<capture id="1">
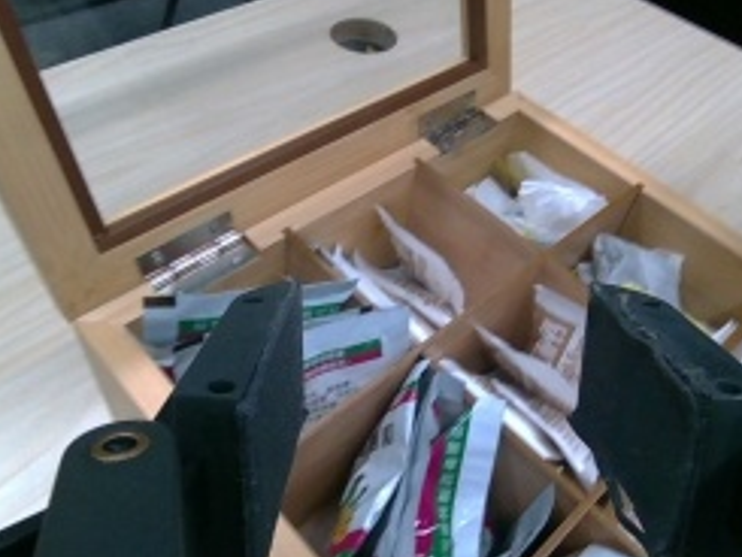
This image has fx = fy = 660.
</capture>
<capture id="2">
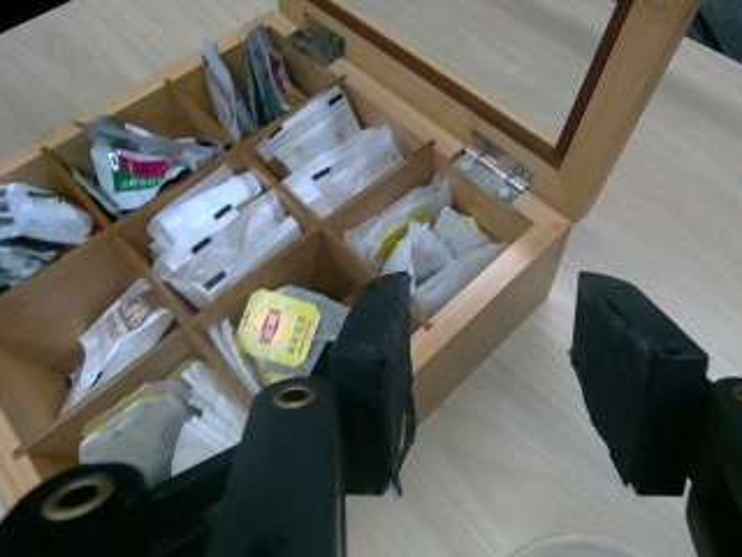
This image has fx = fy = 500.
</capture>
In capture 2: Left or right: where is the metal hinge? Right.
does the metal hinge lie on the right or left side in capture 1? Left.
